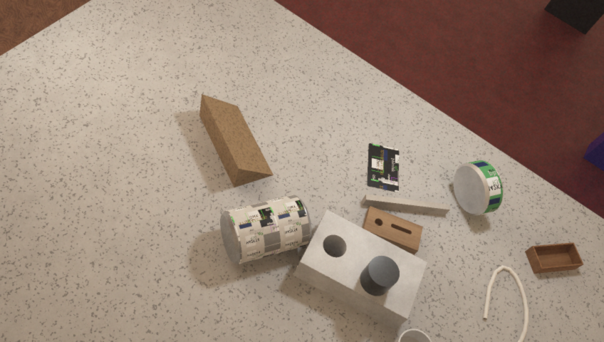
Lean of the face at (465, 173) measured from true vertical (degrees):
0°
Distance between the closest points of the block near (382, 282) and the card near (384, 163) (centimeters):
10.5 cm
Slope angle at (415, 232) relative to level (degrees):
0°
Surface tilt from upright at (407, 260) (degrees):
90°
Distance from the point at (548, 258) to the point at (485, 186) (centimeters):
17.5 cm
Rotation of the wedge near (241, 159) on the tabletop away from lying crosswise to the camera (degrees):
63°
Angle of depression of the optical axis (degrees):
56°
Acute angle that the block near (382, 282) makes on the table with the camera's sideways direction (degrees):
25°
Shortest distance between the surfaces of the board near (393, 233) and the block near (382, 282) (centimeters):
2.0 cm
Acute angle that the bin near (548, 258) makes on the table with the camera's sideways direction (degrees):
10°
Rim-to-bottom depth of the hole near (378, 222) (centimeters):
1.1 cm
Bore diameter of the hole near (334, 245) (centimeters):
3.4 cm
